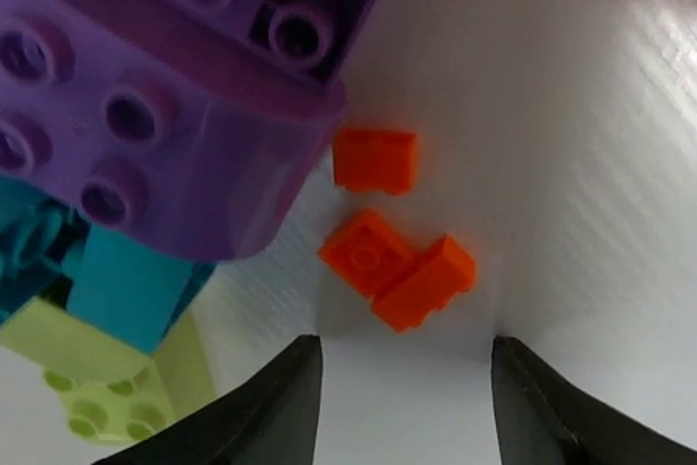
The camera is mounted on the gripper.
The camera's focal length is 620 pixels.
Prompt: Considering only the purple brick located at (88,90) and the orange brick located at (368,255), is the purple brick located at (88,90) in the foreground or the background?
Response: The foreground.

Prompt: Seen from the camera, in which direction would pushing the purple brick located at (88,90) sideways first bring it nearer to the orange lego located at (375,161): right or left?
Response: Right.

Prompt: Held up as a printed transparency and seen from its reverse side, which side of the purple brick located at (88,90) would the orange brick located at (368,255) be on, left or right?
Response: Left.

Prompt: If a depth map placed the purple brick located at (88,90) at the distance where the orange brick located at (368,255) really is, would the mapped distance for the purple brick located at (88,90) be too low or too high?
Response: Too high.

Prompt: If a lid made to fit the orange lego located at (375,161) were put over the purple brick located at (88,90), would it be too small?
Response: Yes.

